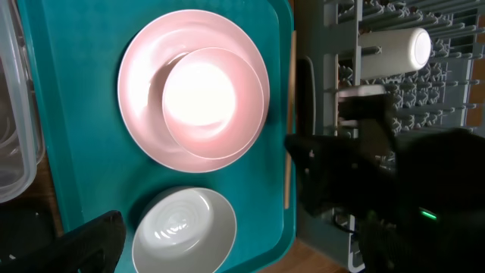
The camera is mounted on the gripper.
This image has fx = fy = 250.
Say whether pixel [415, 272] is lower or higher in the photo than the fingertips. lower
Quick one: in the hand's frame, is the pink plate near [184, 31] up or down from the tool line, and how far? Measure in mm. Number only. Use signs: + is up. 57
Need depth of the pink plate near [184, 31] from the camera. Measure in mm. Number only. 279
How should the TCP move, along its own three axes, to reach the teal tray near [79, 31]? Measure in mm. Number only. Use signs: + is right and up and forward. (-158, 60, 187)
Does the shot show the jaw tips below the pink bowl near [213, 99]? yes
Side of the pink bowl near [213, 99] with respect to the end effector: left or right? left
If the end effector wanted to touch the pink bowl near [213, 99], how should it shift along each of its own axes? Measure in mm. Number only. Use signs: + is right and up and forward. (-38, -22, 228)
